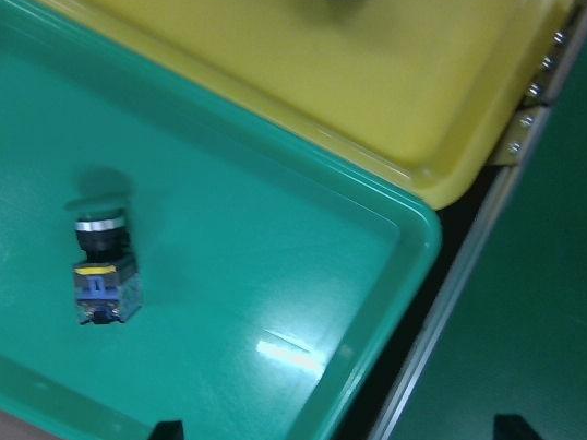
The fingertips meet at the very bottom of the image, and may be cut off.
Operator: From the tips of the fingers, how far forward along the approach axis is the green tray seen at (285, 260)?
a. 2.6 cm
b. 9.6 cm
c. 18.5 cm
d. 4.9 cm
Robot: c. 18.5 cm
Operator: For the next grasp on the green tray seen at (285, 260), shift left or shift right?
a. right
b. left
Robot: b. left
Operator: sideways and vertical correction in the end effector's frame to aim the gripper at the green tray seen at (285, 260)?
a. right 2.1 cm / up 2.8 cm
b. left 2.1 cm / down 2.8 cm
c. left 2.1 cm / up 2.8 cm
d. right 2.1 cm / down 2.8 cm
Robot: c. left 2.1 cm / up 2.8 cm
